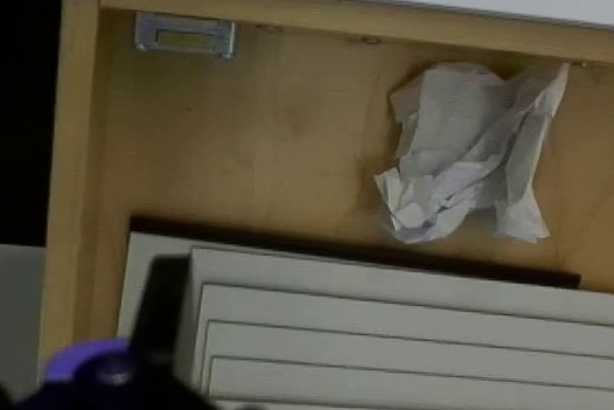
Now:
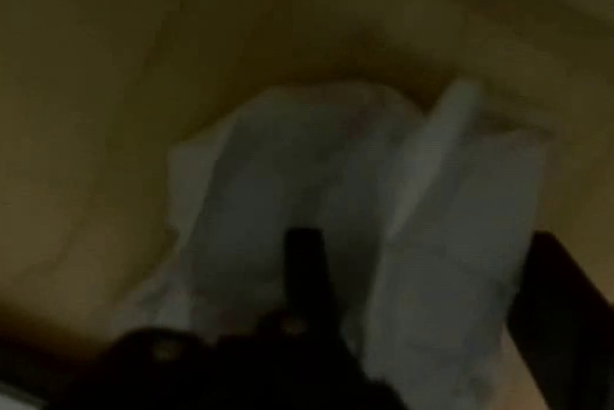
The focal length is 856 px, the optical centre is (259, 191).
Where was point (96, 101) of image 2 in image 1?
[352, 137]
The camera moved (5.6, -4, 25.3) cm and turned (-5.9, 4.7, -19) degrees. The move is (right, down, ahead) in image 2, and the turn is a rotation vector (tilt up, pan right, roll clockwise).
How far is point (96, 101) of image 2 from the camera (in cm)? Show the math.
Match in image 1: (352, 137)
Lens distortion: small
Corrected for the turn = (352, 137) rotated by (5.9, -4.7, 19) degrees = (310, 72)
Shift in x = 310 - 96 = 214 px
Pixels from centre = 310 - 259 = 51 px
Depth = (focal length × move right - pixels from centre × move ahead) / shift = (856 × 5.6 - 51 × 25.3) / 214 = (4793.6 - 1290.3) / 214 = 3503.3 / 214 = 16.4 cm
